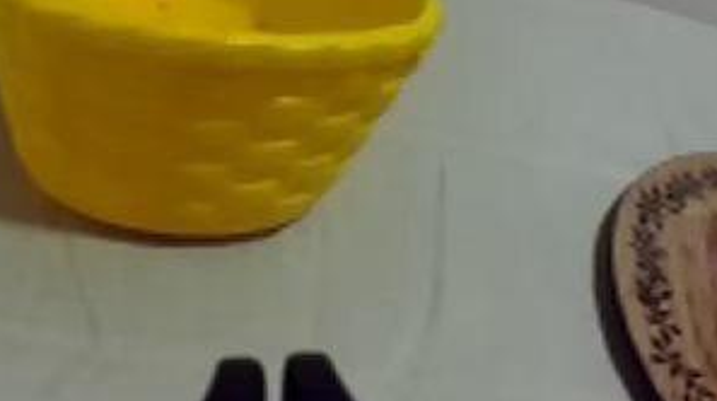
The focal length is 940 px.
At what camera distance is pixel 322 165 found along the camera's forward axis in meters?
0.388

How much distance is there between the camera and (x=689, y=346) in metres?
0.432

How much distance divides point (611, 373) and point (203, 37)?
241mm

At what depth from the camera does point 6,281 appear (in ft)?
1.162

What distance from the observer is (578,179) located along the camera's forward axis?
1.747 feet

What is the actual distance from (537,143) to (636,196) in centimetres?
7.1

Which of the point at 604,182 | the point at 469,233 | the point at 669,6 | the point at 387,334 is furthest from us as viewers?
the point at 669,6

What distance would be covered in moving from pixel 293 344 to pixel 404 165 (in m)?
0.147

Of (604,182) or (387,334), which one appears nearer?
(387,334)

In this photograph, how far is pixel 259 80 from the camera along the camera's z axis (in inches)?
13.03

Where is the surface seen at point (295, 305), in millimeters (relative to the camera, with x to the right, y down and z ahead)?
(-26, 44, 395)

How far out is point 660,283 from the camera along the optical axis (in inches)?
18.14

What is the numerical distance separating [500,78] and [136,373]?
34.1cm

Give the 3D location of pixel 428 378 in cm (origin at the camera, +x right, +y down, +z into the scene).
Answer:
(3.0, 7.4, 38.5)

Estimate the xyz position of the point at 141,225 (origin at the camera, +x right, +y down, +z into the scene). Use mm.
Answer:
(-91, 11, 384)

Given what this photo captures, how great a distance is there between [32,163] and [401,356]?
0.175m

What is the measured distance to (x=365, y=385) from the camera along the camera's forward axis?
373 mm

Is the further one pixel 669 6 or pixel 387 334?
pixel 669 6

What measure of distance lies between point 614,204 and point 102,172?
0.975ft

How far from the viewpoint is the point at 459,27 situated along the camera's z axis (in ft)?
2.075

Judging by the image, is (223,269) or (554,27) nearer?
(223,269)

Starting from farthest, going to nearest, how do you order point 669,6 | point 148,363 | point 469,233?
point 669,6, point 469,233, point 148,363

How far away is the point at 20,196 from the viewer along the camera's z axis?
1.283ft
